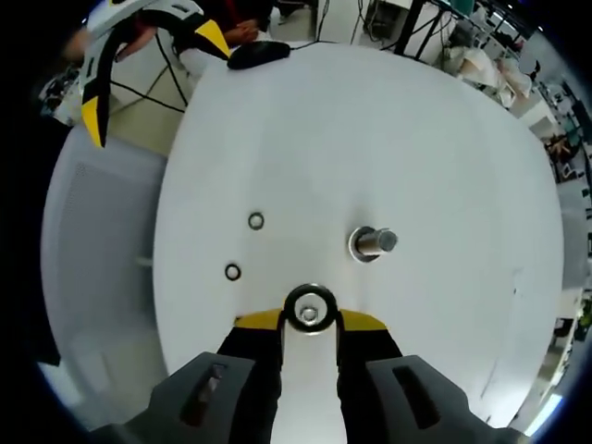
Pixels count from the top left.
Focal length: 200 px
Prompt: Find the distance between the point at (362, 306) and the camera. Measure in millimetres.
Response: 185 mm

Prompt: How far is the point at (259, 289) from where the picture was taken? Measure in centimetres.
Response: 19 cm

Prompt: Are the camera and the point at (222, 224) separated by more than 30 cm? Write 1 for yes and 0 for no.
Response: 0

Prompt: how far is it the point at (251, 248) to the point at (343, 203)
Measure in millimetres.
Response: 107 mm

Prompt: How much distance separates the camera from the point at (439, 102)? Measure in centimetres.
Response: 23 cm

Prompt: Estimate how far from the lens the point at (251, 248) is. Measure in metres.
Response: 0.20 m

